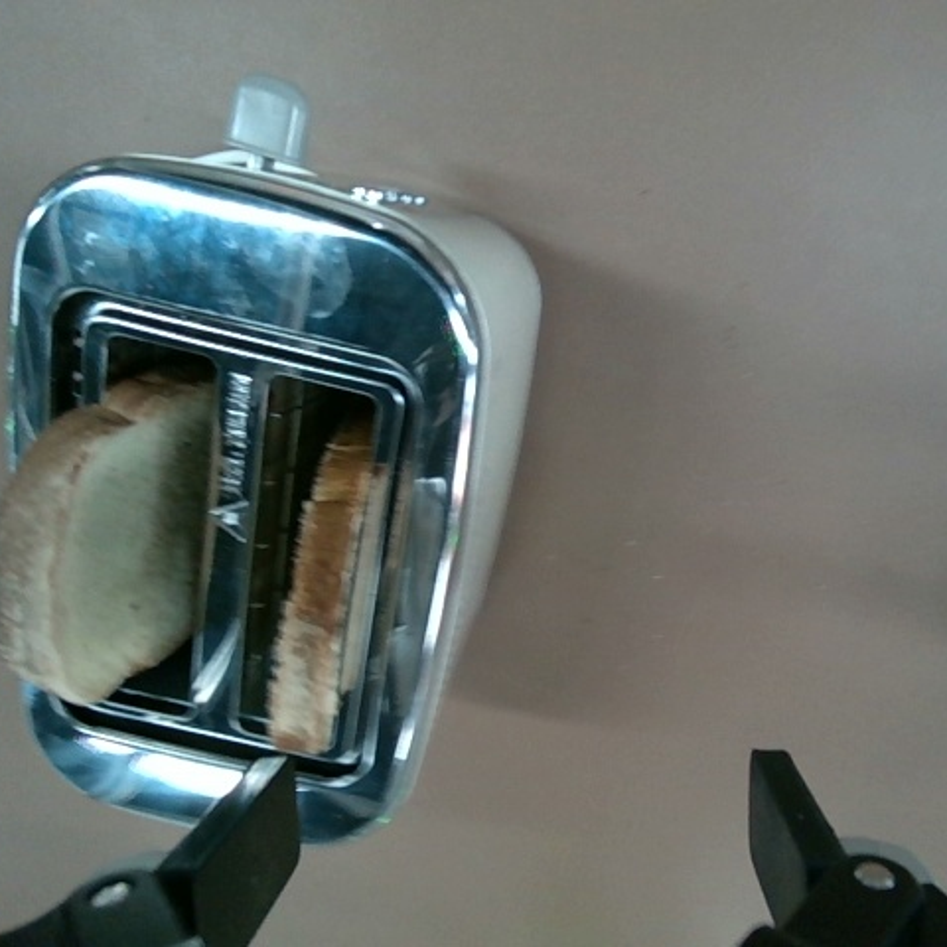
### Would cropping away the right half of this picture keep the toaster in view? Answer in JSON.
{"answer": "yes"}

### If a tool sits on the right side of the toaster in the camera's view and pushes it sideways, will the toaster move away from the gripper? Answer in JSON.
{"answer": "yes"}

